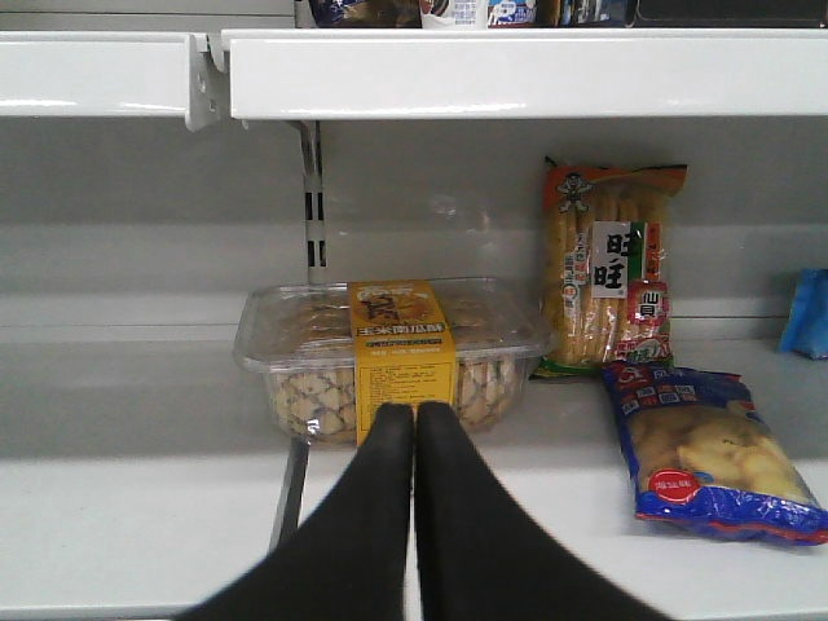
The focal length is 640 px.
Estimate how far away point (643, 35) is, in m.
0.233
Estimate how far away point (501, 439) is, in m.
0.508
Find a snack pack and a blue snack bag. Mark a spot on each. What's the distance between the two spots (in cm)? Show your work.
Snack pack: at (604, 287), depth: about 58.3 cm
Blue snack bag: at (806, 333), depth: about 62.7 cm
Difference in the image plane: about 21.3 cm
Depth difference = 62.7 - 58.3 = 4.4 cm
Straight-line distance = sqrt(difference in the image plane^2 + depth difference^2) = sqrt(21.3^2 + 4.4^2) = 21.7 cm
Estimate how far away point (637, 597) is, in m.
0.363
